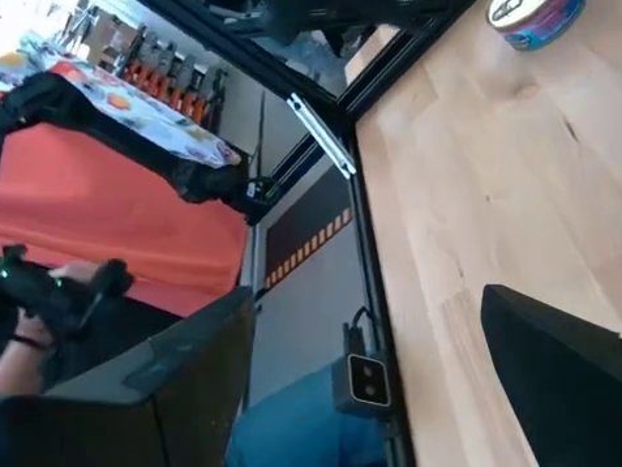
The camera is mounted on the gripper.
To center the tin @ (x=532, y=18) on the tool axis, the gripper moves 0.182 meters right and 0.105 meters up.
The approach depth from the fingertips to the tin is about 0.355 meters.
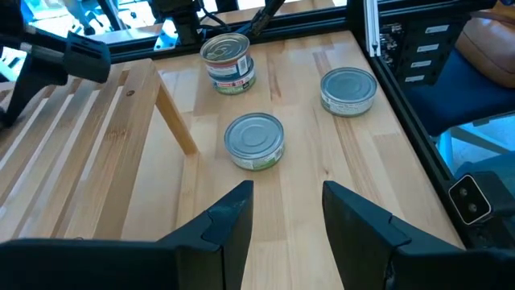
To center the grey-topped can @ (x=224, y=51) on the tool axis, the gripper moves 0.071 meters left and 0.058 meters up.
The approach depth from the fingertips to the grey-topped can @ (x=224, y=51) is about 0.371 meters.
